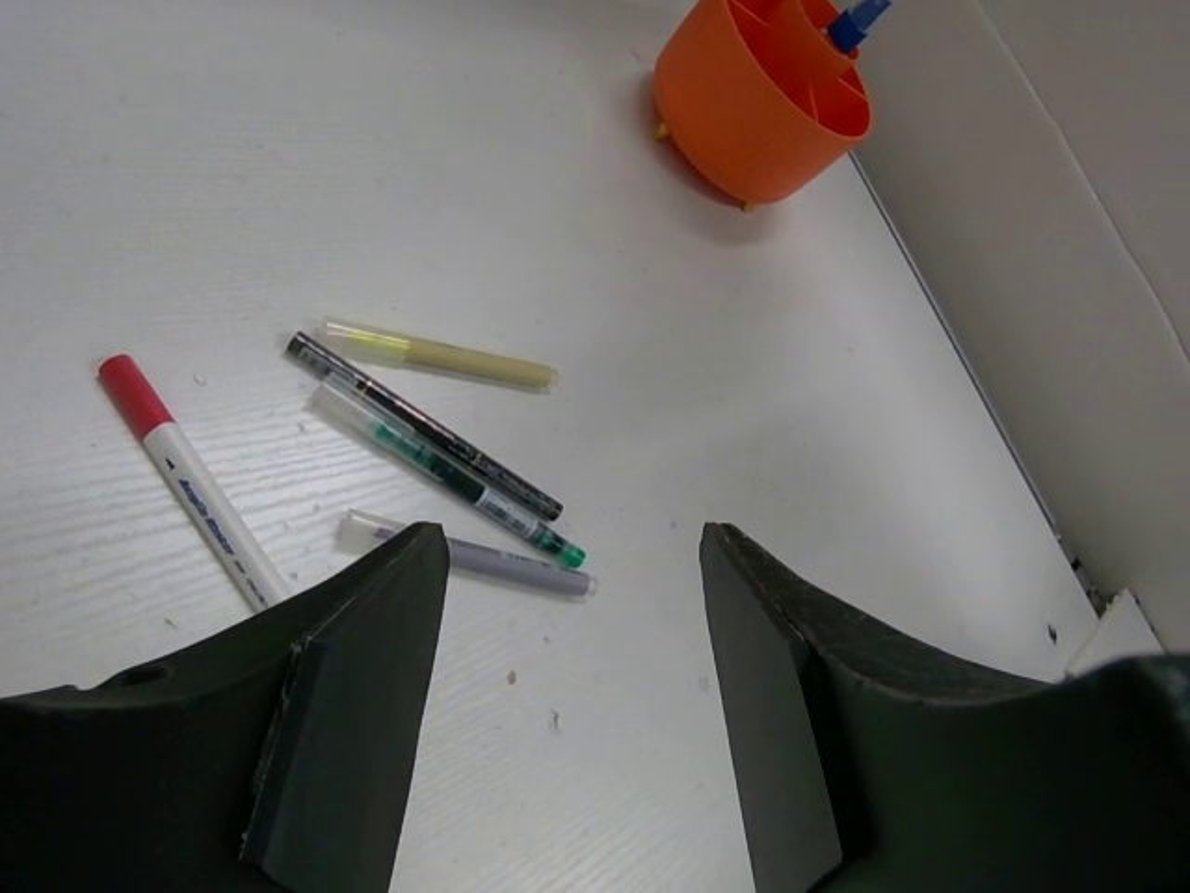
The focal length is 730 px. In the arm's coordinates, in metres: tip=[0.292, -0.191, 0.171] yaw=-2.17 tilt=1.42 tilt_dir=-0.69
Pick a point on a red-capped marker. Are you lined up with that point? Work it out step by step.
Red-capped marker: at (186, 488)
Where the gripper would land if it went straight down: (345, 678)
Offset right in the image ≈ -0.067 m
Offset up in the image ≈ 0.058 m
Image right, in the arm's axes = (cos(yaw), sin(yaw)) = (cos(-2.17), sin(-2.17)) = (-0.564, -0.826)
Image up, in the arm's axes = (-sin(yaw), cos(yaw)) = (0.826, -0.564)
Move = offset right * image right + offset up * image up = -0.067 * (-0.564, -0.826) + 0.058 * (0.826, -0.564) = (0.086, 0.023) m
Target = tip + move = (0.292, -0.191) + (0.086, 0.023) = (0.378, -0.168) m
Length of the move = sqrt(0.086^2 + 0.023^2) = 0.089 m
Lined up (within 0.02 m)? 0.089 >= 0.02, so no
